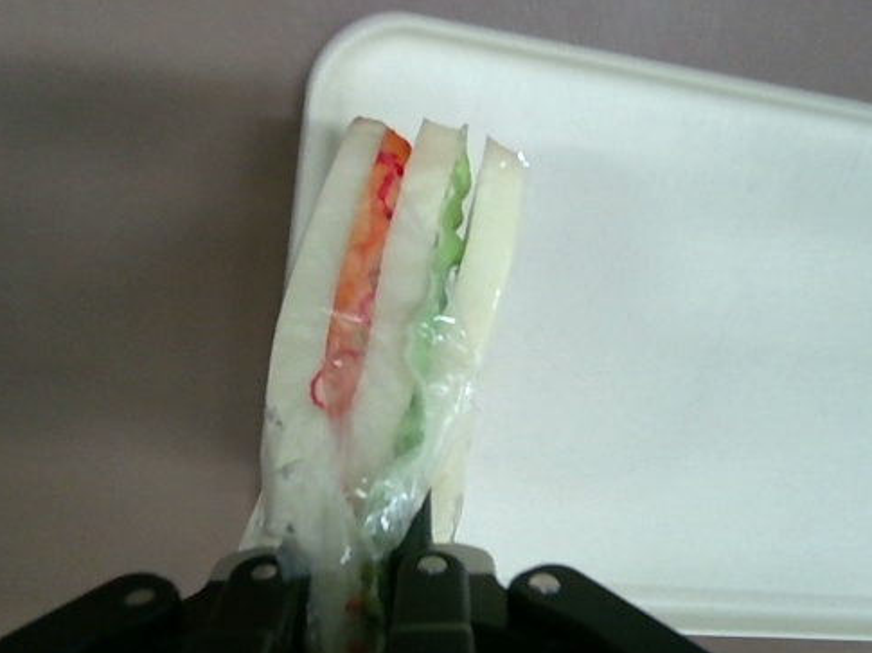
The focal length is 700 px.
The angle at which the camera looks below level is 70 degrees.
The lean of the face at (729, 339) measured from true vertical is 90 degrees.
